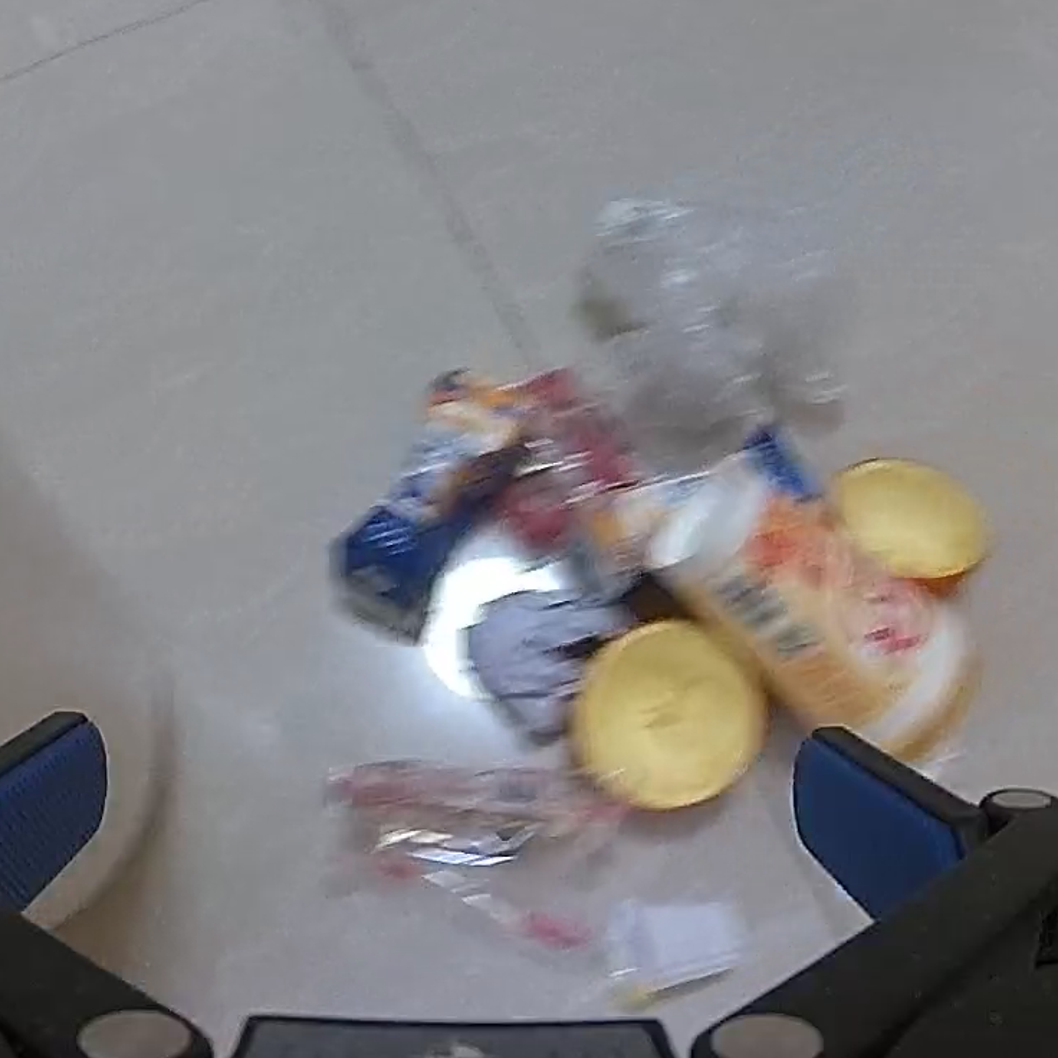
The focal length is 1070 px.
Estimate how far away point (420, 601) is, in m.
0.465
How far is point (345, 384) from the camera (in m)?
0.540
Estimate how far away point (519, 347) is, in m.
0.547
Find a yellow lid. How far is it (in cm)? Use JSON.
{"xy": [670, 713], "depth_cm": 42.9}
